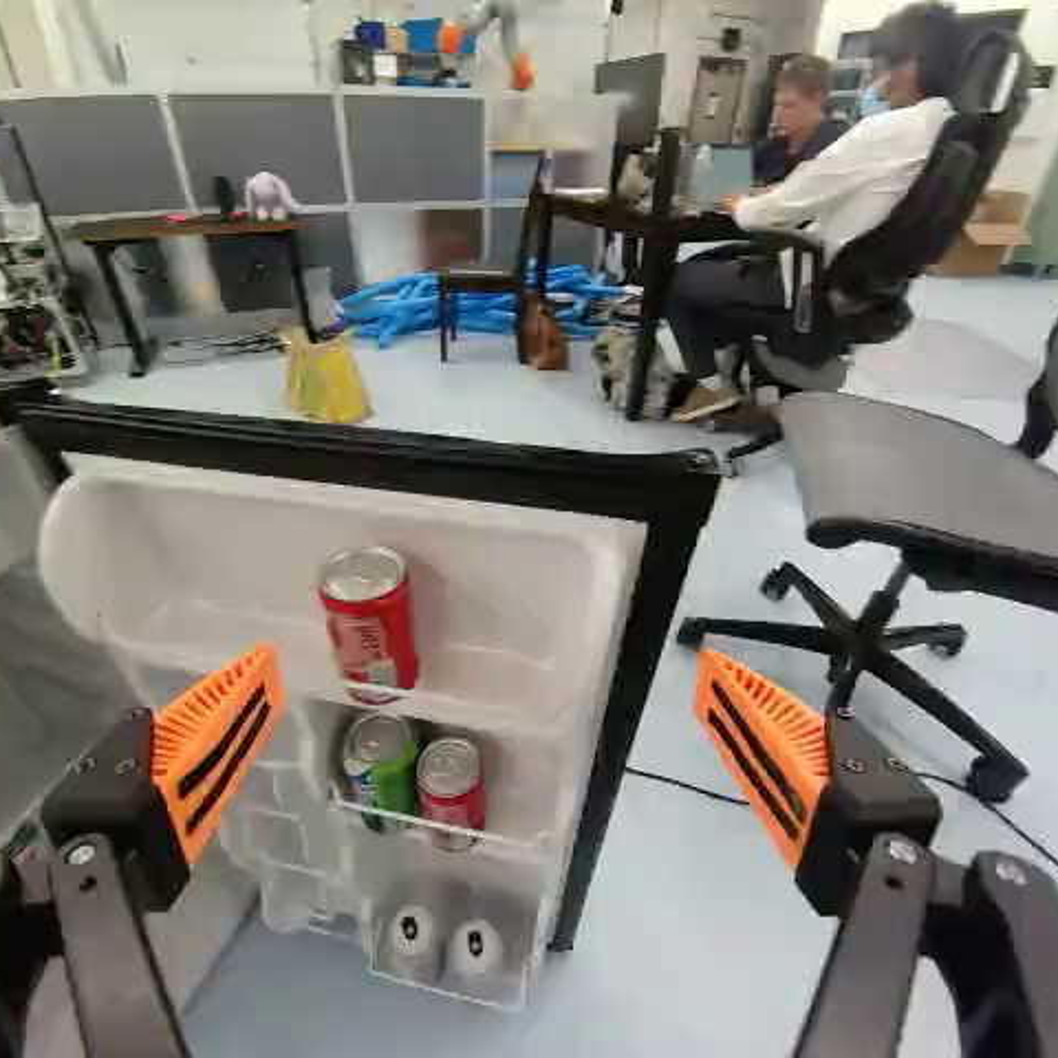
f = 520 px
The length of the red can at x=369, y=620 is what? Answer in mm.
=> 95mm
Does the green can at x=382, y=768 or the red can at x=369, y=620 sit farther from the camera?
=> The green can
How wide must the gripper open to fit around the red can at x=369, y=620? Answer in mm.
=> 55mm
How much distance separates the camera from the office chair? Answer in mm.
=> 755mm
